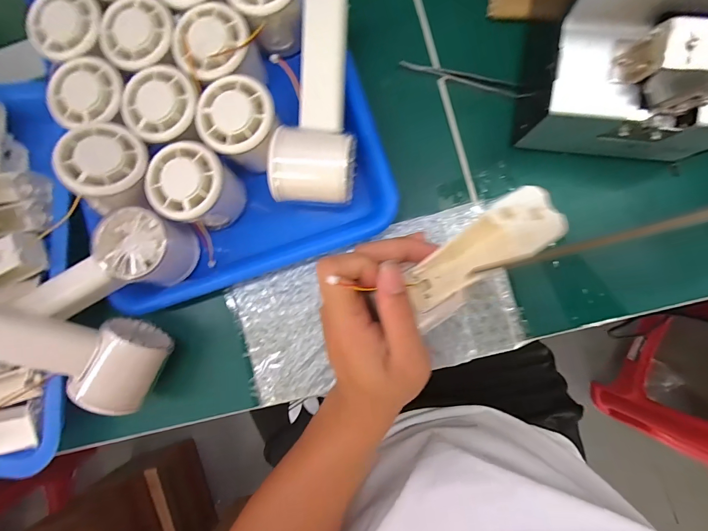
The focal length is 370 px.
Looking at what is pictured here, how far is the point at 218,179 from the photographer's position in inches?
10.56

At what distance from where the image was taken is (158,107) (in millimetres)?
272

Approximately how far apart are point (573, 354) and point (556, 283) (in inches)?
33.72

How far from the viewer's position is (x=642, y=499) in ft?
3.009

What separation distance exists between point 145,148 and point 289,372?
0.209 metres

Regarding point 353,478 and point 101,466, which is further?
point 101,466

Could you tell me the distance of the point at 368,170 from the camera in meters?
0.301

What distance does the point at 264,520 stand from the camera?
0.283 m

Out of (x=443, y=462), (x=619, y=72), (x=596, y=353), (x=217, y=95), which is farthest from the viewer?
(x=596, y=353)

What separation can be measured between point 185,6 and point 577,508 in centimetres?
45.3

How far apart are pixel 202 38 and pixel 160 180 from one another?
10.9 centimetres

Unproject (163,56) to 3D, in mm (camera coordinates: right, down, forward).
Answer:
(-142, -156, 274)

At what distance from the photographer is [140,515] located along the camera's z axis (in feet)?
2.651

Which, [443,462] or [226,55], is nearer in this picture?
[226,55]

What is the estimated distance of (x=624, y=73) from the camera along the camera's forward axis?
21.7cm

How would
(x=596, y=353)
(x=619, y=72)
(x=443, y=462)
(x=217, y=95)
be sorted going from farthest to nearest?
(x=596, y=353), (x=443, y=462), (x=217, y=95), (x=619, y=72)

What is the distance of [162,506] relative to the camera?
87.0cm

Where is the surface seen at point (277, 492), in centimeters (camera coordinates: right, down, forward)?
(-6.0, 17.8, 28.8)

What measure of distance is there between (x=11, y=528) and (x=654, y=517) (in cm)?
152.2

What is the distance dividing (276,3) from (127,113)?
0.137 metres

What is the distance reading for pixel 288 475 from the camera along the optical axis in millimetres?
290

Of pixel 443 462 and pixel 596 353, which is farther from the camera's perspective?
pixel 596 353

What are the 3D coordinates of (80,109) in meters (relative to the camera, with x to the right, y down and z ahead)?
(-0.207, -0.119, 0.279)
